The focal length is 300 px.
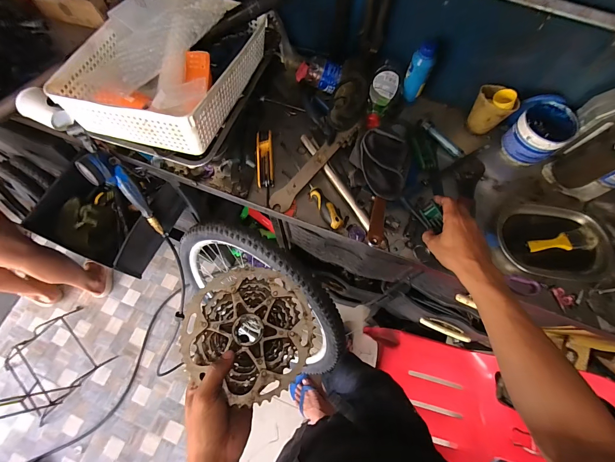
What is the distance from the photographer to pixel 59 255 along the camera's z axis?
1184mm

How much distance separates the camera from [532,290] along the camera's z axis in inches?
22.67

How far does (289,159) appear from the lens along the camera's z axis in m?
0.685

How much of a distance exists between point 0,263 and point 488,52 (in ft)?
4.774

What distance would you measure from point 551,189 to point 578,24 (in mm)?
305

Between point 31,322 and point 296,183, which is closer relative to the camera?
point 296,183

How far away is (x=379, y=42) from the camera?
651mm

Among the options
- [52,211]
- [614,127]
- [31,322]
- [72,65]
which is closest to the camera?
[72,65]

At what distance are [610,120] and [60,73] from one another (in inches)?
37.98

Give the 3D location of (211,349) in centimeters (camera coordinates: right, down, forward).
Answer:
(-13.1, 16.1, 40.9)

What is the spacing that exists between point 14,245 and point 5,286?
0.389 m

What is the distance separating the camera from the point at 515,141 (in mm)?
639

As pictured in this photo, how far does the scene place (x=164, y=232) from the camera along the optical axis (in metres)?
0.839

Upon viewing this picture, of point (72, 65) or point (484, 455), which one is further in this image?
point (484, 455)

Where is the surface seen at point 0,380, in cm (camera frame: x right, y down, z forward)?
(-134.1, 65.1, 130.7)

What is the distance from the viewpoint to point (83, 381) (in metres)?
1.263

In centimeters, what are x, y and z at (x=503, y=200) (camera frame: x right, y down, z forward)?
(41.8, -6.6, 63.7)

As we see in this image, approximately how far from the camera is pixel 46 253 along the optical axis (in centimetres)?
113.2

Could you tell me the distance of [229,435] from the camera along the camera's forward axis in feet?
1.168

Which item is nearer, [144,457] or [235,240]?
[235,240]

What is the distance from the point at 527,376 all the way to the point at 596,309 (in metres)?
0.342

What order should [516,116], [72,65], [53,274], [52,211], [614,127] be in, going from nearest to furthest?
[72,65]
[614,127]
[516,116]
[52,211]
[53,274]

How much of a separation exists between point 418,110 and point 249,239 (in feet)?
1.816
